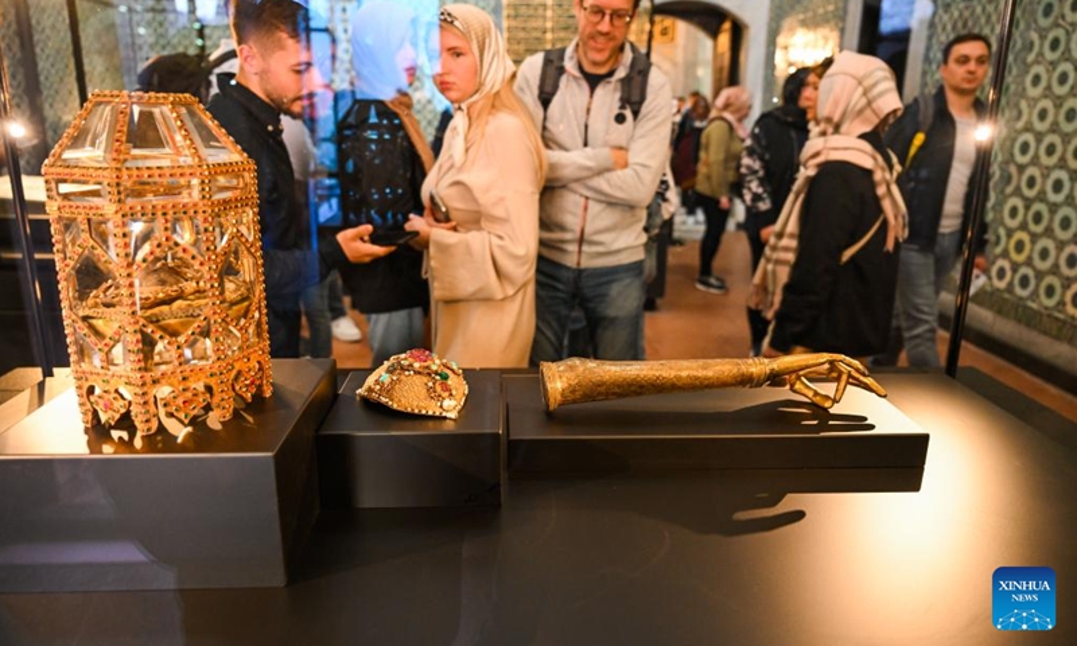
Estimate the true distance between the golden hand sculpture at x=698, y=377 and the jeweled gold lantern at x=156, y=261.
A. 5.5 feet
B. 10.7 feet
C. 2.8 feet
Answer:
C. 2.8 feet
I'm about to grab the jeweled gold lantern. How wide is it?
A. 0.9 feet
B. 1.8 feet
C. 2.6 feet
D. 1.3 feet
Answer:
A. 0.9 feet
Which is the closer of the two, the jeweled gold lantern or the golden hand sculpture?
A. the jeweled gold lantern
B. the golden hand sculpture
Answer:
A. the jeweled gold lantern
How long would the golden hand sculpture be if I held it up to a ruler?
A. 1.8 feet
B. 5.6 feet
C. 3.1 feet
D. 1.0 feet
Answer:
A. 1.8 feet
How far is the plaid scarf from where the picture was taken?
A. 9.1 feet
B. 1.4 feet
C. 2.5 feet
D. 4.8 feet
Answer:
A. 9.1 feet
